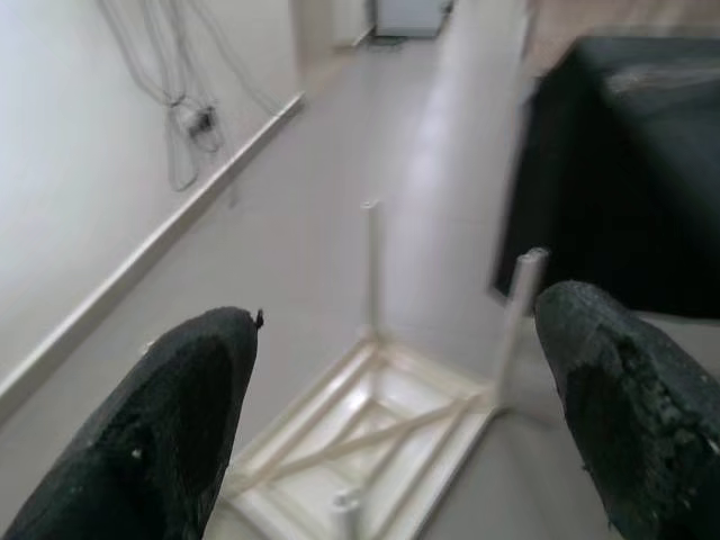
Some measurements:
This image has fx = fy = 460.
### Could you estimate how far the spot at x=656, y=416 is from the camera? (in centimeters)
6.4 cm

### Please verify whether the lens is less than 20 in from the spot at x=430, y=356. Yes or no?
no

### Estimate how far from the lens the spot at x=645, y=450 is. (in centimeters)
6.7 cm

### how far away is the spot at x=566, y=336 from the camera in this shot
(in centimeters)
8.6 cm

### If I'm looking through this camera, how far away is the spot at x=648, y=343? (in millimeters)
70 mm

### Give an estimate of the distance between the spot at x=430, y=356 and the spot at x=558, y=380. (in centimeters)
102.1 cm

